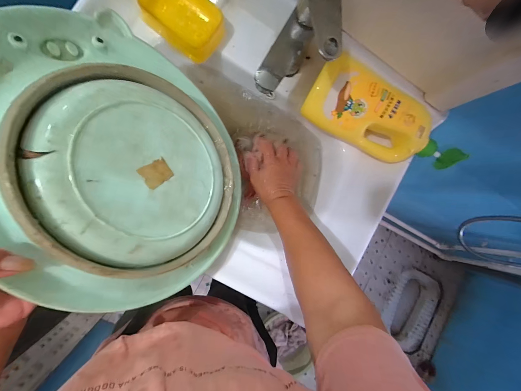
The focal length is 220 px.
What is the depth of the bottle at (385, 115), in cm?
40.5
